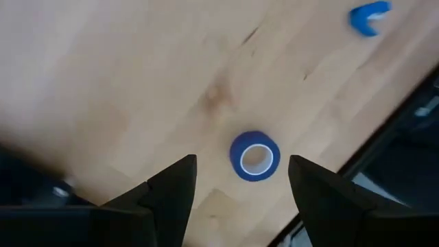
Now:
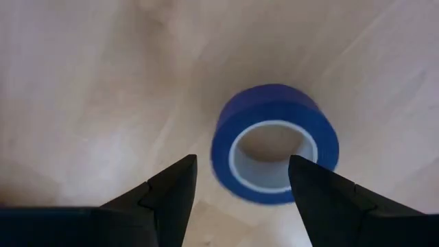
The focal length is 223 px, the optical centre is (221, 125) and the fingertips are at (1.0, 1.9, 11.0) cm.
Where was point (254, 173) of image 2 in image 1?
[249, 167]
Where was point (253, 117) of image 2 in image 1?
[248, 143]
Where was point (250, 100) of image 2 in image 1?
[246, 137]
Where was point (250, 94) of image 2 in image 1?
[246, 134]
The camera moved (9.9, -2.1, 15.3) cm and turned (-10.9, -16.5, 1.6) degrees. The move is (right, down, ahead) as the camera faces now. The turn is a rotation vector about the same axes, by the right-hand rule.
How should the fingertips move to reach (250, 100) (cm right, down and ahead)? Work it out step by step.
Same point in image 1: (246, 137)
Lens distortion: small
With the camera's turn undone = (246, 137) rotated by (10.9, 16.5, -1.6) degrees = (316, 92)
Parallax in x = 316 - 250 = 66 px
Pixels from centre = 316 - 221 = 95 px
Depth = (focal length * move right - pixels from centre * move ahead) / parallax = (223 * 9.9 - 95 * 15.3) / 66 = (2207.7 - 1453.5) / 66 = 754.2 / 66 = 11.4 cm
Right of the camera = (x - centre x) * depth / focal length = (250 - 221) * 11.4 / 223 = 1.5 cm
Down from the camera = (y - centre y) * depth / focal length = (100 - 125) * 11.4 / 223 = -1.3 cm
Offset = (right, down, depth) - fingertips = (1.5, -1.3, 11.4) - (1.0, 1.9, 11.0) = (0.5, -3.2, 0.4) cm
Would the fingertips close on that exact spot? no
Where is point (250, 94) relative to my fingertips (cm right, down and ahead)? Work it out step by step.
Same point in image 1: (246, 134)
Lens distortion: small
With the camera's turn undone = (246, 134) rotated by (10.9, 16.5, -1.6) degrees = (316, 88)
Parallax in x = 316 - 250 = 66 px
Pixels from centre = 316 - 221 = 95 px
Depth = (focal length * move right - pixels from centre * move ahead) / parallax = (223 * 9.9 - 95 * 15.3) / 66 = (2207.7 - 1453.5) / 66 = 754.2 / 66 = 11.4 cm
Right of the camera = (x - centre x) * depth / focal length = (250 - 221) * 11.4 / 223 = 1.5 cm
Down from the camera = (y - centre y) * depth / focal length = (94 - 125) * 11.4 / 223 = -1.6 cm
Offset = (right, down, depth) - fingertips = (1.5, -1.6, 11.4) - (1.0, 1.9, 11.0) = (0.5, -3.5, 0.4) cm
Would the fingertips close on that exact spot? no
